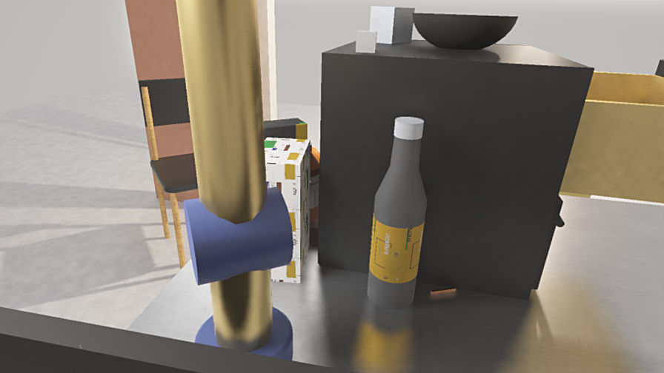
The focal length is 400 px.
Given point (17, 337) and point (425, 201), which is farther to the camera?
point (425, 201)

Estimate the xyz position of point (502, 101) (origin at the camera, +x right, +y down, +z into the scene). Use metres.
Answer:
(0.184, -0.092, 0.434)

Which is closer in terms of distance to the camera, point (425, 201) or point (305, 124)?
point (425, 201)

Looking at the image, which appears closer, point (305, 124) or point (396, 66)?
point (396, 66)

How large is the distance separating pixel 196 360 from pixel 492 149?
371 mm

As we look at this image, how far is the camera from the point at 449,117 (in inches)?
17.86

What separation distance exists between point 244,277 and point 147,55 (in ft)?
7.549

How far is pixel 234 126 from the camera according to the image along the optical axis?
0.300 m

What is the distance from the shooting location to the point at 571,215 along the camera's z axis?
74.7 cm

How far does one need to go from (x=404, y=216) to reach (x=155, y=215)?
2.307 m

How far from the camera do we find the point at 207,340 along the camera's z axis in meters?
0.396

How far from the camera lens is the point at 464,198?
487 millimetres

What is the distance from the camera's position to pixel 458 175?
0.477 metres

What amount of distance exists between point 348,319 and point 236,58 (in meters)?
0.328

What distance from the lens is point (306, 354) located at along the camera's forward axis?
0.428 m

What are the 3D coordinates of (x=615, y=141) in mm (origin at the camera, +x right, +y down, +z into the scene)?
(308, -49, 437)

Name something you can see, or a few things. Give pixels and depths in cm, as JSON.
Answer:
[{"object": "bottle", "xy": [398, 221], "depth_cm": 44.7}, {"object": "block", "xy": [366, 41], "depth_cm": 47.5}, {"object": "bowl", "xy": [462, 29], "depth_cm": 52.1}]

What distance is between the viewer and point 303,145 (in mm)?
535
